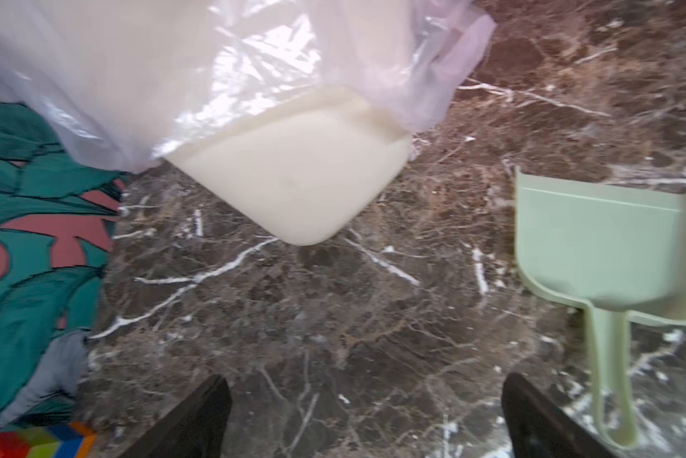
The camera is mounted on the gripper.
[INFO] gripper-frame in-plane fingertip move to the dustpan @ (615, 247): right by 20.6 centimetres, down by 2.5 centimetres
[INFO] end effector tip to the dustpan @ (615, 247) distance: 24.6 centimetres
